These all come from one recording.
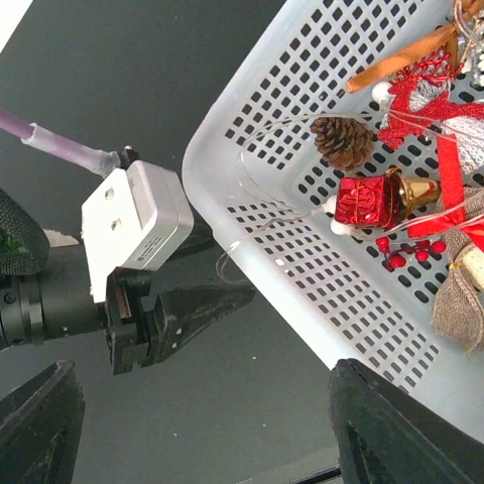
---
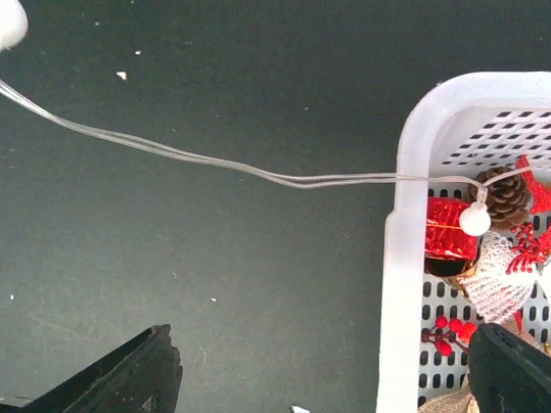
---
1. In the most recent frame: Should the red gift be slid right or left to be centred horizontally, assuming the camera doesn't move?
Left
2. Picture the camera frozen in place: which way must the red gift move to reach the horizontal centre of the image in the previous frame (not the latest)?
Left
